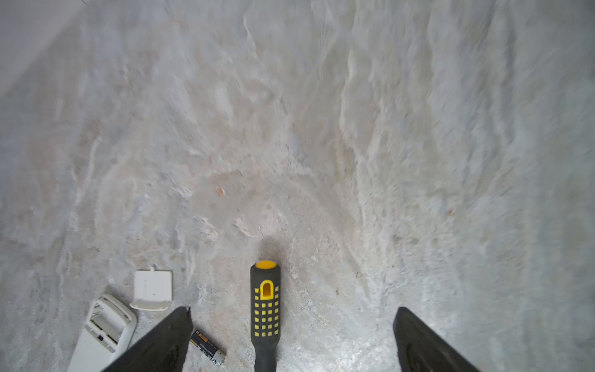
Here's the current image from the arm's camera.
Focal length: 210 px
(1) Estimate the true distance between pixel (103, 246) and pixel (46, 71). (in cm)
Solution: It comes to 25 centimeters.
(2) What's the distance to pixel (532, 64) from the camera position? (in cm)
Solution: Close to 15 centimeters.
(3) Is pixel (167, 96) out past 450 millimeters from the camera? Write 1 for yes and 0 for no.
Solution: 0
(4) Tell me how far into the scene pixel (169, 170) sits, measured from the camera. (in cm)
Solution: The depth is 23 centimeters.
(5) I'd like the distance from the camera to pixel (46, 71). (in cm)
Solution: Approximately 29 centimeters.
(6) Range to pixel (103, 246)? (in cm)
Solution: The camera is 25 centimeters from pixel (103, 246).
